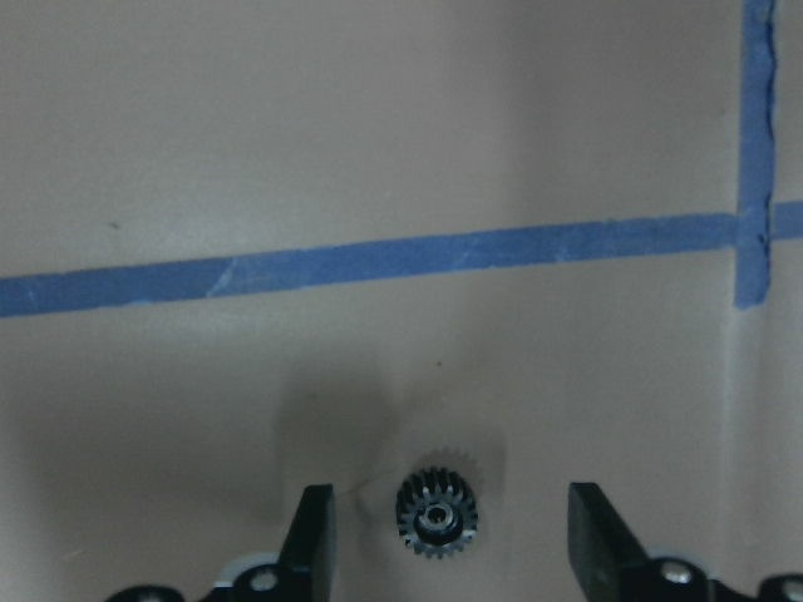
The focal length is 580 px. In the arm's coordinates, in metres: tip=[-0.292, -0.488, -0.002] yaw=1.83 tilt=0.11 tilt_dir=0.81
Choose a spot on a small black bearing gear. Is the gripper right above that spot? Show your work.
Small black bearing gear: at (439, 512)
Going straight down, the gripper lands at: (448, 506)
Gap right in the image: about -0.003 m
Gap up in the image: about -0.003 m
Image right, in the arm's axes = (cos(yaw), sin(yaw)) = (cos(1.83), sin(1.83)) = (-0.256, 0.967)
Image up, in the arm's axes = (-sin(yaw), cos(yaw)) = (-0.967, -0.256)
Move = gap right * image right + gap up * image up = -0.003 * (-0.256, 0.967) + (-0.003) * (-0.967, -0.256) = (0.004, -0.002) m
New position = tip + move = (-0.292, -0.488) + (0.004, -0.002) = (-0.288, -0.490) m
Length of the move = sqrt(0.004^2 + (-0.002)^2) = 0.004 m
Lined up (within 0.02 m)? 0.004 < 0.02, so yes
